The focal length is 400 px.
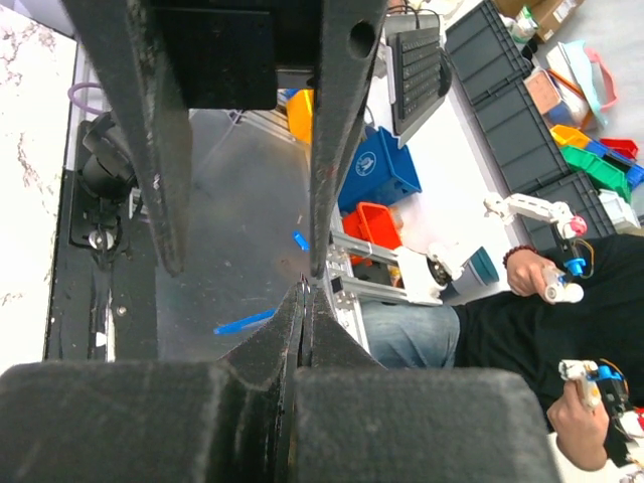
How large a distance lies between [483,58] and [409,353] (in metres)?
2.05

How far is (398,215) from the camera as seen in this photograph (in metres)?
2.65

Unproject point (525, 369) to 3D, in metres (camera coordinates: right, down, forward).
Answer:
(0.499, 0.307, 0.971)

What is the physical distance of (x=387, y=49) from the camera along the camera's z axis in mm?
566

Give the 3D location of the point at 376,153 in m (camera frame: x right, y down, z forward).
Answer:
(0.317, -0.565, 2.397)

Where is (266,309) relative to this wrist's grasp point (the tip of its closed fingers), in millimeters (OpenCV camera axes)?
(-95, 90, 532)

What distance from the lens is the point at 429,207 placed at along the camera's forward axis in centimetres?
250.6

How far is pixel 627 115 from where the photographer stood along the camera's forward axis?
2.04m

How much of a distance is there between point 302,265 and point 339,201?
1747mm

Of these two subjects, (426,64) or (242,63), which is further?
(426,64)

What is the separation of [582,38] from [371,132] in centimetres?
131.8

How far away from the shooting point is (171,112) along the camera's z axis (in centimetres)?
14.0

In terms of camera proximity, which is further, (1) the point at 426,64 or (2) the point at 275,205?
(2) the point at 275,205

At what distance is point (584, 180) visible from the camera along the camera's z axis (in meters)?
1.84

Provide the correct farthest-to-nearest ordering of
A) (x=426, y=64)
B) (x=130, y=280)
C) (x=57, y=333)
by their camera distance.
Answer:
(x=426, y=64) > (x=130, y=280) > (x=57, y=333)

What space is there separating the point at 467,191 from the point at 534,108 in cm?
55.7

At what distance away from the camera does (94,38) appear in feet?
0.35

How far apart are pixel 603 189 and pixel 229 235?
191.2cm

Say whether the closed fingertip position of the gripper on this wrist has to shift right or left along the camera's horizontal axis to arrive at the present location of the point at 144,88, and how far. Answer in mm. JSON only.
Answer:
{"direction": "left", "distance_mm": 47}

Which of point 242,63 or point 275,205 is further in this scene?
point 275,205

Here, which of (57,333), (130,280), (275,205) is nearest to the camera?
(57,333)

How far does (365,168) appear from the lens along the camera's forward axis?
95.42 inches

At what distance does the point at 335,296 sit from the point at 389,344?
0.752 feet

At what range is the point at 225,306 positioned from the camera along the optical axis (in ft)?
2.04

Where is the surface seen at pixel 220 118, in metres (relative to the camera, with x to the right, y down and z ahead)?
(-0.212, -0.262, 0.803)

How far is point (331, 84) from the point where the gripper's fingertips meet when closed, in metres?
0.07

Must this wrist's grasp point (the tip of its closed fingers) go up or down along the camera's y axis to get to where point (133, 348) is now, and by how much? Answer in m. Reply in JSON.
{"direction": "down", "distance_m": 0.110}
